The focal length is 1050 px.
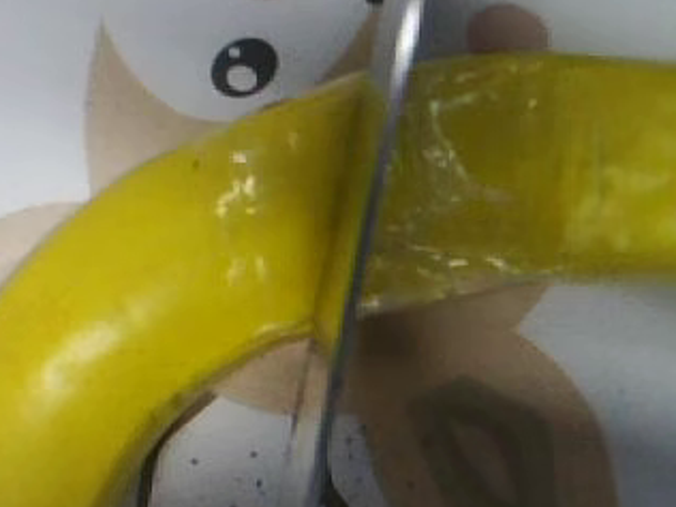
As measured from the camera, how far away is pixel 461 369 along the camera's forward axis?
157mm

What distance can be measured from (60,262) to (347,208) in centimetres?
3.5

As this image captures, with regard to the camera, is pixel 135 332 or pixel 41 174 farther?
pixel 41 174

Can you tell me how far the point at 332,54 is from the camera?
15.7 centimetres

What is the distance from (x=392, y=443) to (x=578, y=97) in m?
0.058

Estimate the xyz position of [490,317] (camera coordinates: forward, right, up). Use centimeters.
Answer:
(15.8, 2.2, -1.0)

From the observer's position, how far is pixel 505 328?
0.519 ft

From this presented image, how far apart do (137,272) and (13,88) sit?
4.7 centimetres

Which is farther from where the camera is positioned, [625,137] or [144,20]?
[144,20]

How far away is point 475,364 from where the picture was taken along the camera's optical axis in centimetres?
15.8

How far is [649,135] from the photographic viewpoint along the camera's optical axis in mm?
129

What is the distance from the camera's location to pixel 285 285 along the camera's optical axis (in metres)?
0.125

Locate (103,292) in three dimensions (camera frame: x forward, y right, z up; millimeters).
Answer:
(123, -28, -5)

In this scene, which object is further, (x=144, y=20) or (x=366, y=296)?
(x=144, y=20)

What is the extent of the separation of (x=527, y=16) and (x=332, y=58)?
2.9 centimetres

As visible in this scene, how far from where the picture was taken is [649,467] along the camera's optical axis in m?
0.160

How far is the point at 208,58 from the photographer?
156mm

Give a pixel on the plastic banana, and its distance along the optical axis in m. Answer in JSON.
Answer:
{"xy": [418, 225], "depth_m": 0.127}
